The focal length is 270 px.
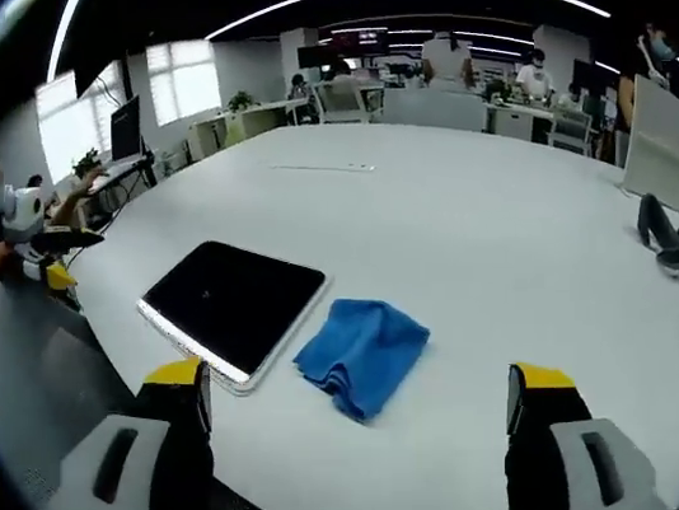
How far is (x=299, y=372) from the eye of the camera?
0.694 feet

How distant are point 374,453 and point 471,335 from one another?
0.136 m

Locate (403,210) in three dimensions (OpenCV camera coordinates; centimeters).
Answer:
(10.3, -7.1, 41.6)

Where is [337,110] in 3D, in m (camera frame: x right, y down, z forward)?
(-0.021, -1.256, 2.080)

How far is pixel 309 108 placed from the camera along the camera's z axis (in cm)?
389.8

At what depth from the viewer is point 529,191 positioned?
0.454m

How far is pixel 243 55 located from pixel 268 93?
1.162m

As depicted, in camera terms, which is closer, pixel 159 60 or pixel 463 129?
pixel 463 129

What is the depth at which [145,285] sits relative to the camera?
12.67 inches

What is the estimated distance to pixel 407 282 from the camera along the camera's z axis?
28.4 centimetres

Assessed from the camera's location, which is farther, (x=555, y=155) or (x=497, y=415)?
(x=555, y=155)

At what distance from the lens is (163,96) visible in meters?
3.554

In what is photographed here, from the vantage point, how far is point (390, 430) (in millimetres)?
163

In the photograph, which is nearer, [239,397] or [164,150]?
[239,397]

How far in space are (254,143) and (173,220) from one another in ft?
2.207

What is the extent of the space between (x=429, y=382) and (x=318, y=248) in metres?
0.219

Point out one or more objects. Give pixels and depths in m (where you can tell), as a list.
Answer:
- cloth (363, 342): 0.205 m
- mirror (235, 303)

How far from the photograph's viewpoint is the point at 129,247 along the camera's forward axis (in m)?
0.425
